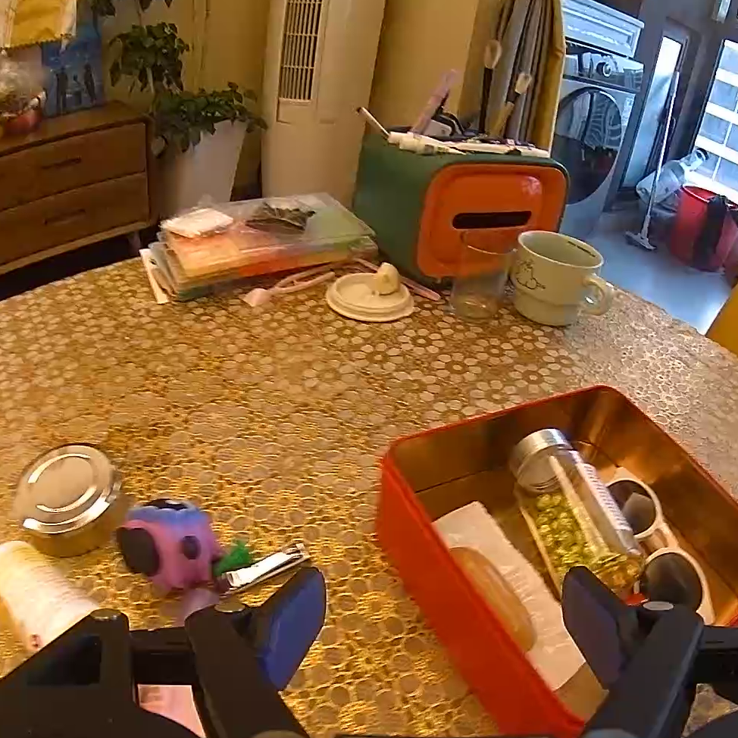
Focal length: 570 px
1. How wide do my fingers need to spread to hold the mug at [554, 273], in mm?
About 86 millimeters, judging by the image.
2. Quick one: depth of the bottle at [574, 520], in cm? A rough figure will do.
Roughly 31 centimeters from the viewpoint.
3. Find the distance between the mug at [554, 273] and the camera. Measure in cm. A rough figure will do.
That's 51 centimeters.
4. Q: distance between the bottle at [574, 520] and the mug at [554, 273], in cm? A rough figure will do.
roughly 29 centimeters
